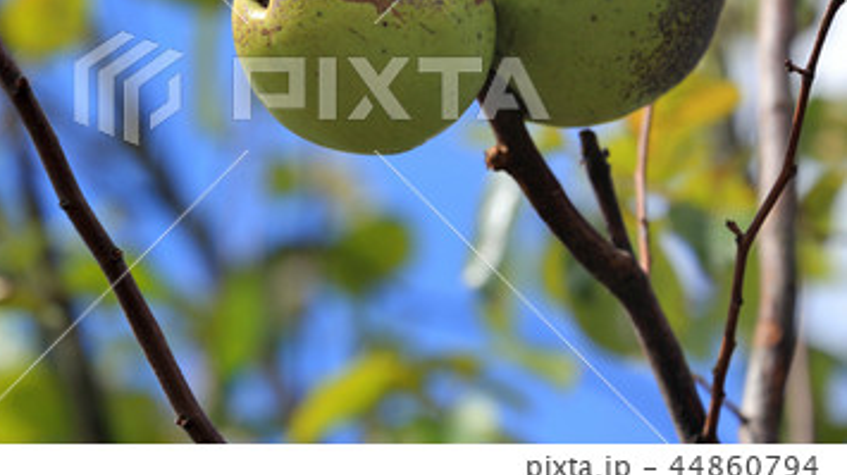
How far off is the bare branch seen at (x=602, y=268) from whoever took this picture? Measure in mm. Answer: 630
